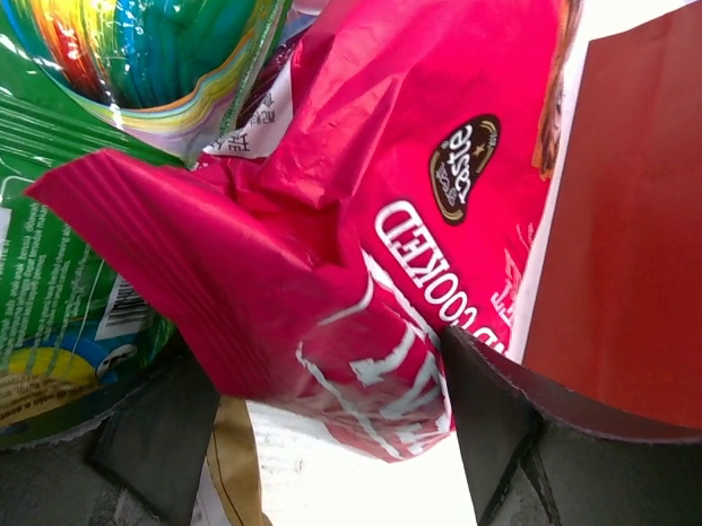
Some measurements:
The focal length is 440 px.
Input: Depth of the spot at pixel (123, 301) minus depth of the spot at pixel (354, 266)? (in cm) Round it. Number only.
Output: 2
Input: Depth of the spot at pixel (445, 199) minus depth of the spot at pixel (271, 308)? (in cm) Round it. Number only.
Output: 3
Input: I want to know how far the spot at pixel (239, 370) is from the camera. (in cm) Round it. Number only.
Output: 10
Input: i need the depth for the spot at pixel (461, 50)
(in cm) Round it. Number only.
Output: 10
Input: Estimate the camera's range to the spot at pixel (39, 150). (in cm) Round it. Number only.
Output: 8
Input: What is the distance between the spot at pixel (445, 199) and the spot at pixel (39, 150), measured point to point? (in cm) Round it. Number only.
Output: 9
Input: How far do you reckon the spot at pixel (239, 370) is from the spot at pixel (461, 50)? (in cm) Round it. Number only.
Output: 9
Input: Estimate the distance that separates the spot at pixel (271, 308) and the spot at pixel (123, 301). (in cm) Round it. Number only.
Output: 5
